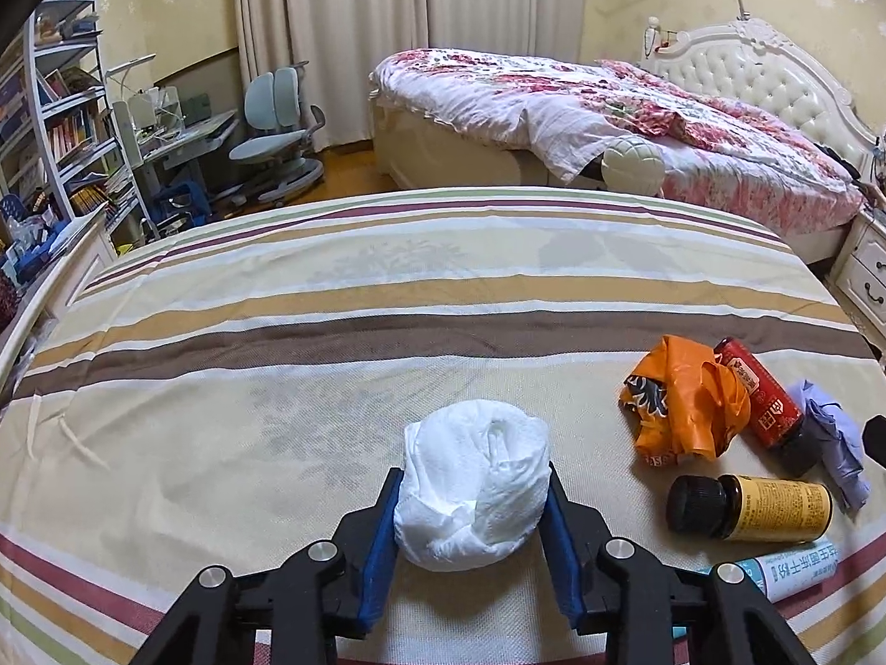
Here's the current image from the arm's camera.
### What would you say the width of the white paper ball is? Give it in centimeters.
3.9

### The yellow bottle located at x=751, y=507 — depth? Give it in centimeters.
9.7

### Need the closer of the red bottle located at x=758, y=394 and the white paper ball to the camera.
white paper ball

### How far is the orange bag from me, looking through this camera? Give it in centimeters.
10.9

